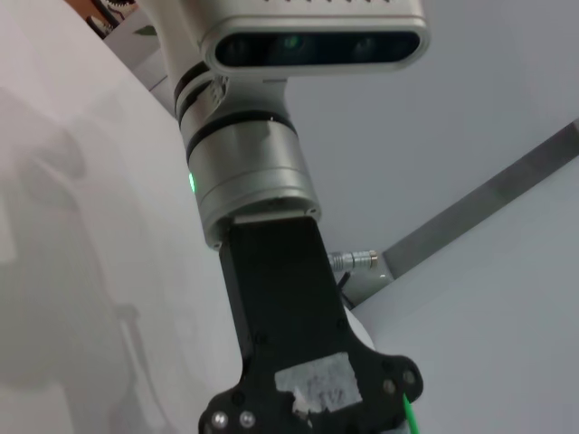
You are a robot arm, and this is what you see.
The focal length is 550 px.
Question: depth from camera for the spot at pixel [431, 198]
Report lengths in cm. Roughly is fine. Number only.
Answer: 90

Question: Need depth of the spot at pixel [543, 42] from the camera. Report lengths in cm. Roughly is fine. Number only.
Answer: 78

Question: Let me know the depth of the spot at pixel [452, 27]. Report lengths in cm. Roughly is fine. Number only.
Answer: 75

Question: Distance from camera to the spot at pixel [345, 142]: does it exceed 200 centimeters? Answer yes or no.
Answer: no

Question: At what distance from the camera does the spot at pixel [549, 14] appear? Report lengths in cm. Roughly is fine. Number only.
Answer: 76

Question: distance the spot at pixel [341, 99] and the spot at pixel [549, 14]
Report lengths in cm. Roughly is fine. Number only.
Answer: 31

